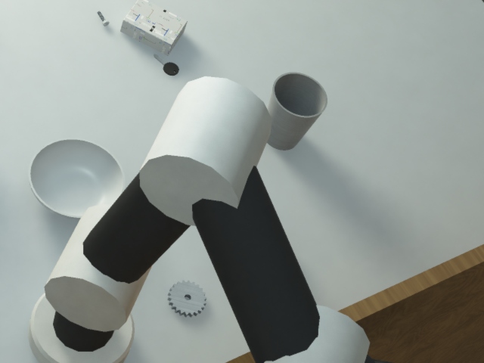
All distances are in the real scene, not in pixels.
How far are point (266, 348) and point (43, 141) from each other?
2.291 ft

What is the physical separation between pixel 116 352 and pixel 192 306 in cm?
15.0

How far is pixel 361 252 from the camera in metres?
1.767

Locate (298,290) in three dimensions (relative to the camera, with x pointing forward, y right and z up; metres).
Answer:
(1.151, 0.057, -0.110)

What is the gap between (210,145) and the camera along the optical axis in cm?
112.3

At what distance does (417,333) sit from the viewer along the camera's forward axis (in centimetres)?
152.9

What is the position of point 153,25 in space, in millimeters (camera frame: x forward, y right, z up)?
(1879, -146, 257)

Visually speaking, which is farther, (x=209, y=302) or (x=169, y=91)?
(x=169, y=91)

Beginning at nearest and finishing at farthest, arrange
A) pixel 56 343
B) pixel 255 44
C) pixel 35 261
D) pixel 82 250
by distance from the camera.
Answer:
pixel 82 250 → pixel 56 343 → pixel 35 261 → pixel 255 44

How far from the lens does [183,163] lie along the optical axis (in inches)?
43.99

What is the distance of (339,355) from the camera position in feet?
3.759

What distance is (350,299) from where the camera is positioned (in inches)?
67.33

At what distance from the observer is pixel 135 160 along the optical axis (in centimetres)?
174.8

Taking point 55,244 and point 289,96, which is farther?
point 289,96

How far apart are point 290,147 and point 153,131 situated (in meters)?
0.222

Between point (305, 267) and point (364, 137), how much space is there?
0.294m

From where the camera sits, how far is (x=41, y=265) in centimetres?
159.9
